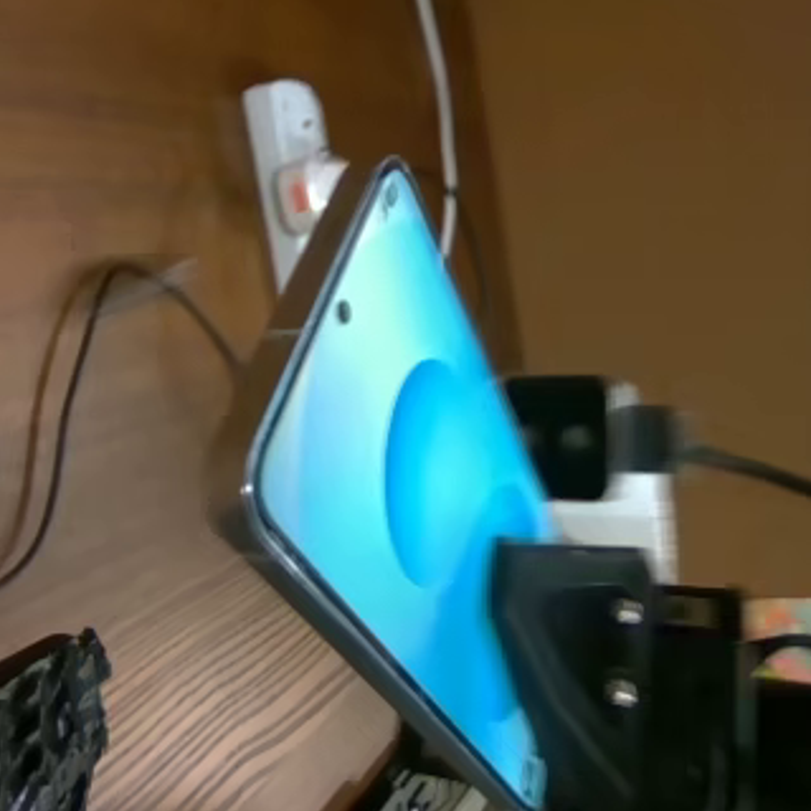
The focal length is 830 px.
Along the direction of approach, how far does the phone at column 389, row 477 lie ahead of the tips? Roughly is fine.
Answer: 4 centimeters along the approach axis.
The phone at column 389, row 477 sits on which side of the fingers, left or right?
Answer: Left.
